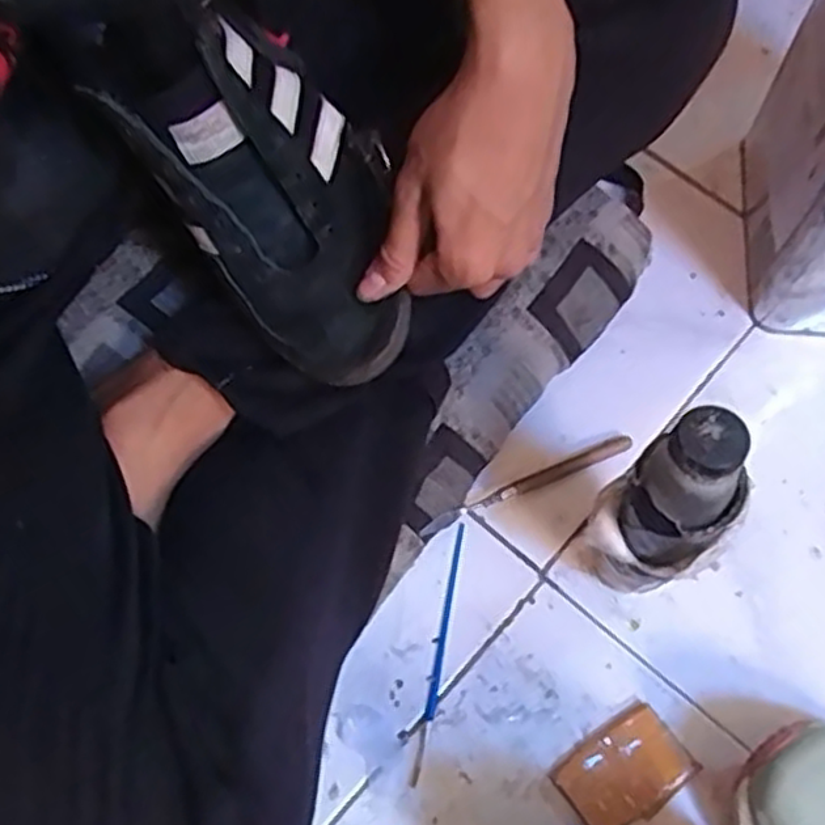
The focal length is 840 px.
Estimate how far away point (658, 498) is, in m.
0.418
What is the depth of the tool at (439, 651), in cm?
52.6
